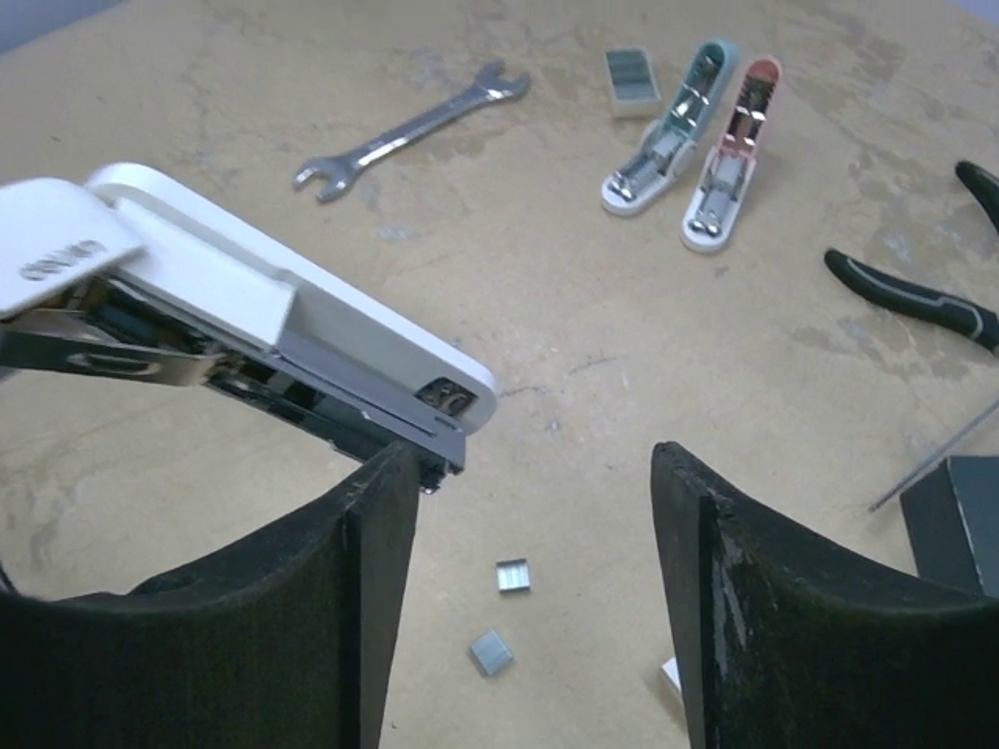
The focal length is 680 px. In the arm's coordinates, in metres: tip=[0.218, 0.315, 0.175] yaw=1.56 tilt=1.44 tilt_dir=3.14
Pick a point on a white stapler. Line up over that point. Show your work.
White stapler: pixel (103, 280)
Where the gripper would land: (542, 620)
Error right in the image ≈ -0.074 m
Error up in the image ≈ 0.011 m
Image right, in the arm's axes = (cos(yaw), sin(yaw)) = (cos(1.56), sin(1.56)) = (0.011, 1.000)
Image up, in the arm's axes = (-sin(yaw), cos(yaw)) = (-1.000, 0.011)
Move = error right × image right + error up × image up = -0.074 × (0.011, 1.000) + 0.011 × (-1.000, 0.011) = (-0.012, -0.074) m
Goal = tip + move = (0.218, 0.315) + (-0.012, -0.074) = (0.206, 0.241) m
Length of the move = √((-0.012)² + (-0.074)²) = 0.075 m
Lined up to begin with (within 0.02 m)? 0.075 ≥ 0.02, so no
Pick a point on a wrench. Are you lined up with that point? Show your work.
Wrench: pixel (489, 89)
Where the gripper would land: (542, 620)
Error right in the image ≈ -0.037 m
Error up in the image ≈ 0.340 m
Image right, in the arm's axes = (cos(yaw), sin(yaw)) = (cos(1.56), sin(1.56)) = (0.011, 1.000)
Image up, in the arm's axes = (-sin(yaw), cos(yaw)) = (-1.000, 0.011)
Move = error right × image right + error up × image up = -0.037 × (0.011, 1.000) + 0.340 × (-1.000, 0.011) = (-0.340, -0.033) m
Goal = tip + move = (0.218, 0.315) + (-0.340, -0.033) = (-0.122, 0.282) m
Length of the move = √((-0.340)² + (-0.033)²) = 0.342 m
Lined up (within 0.02 m)? 0.342 ≥ 0.02, so no
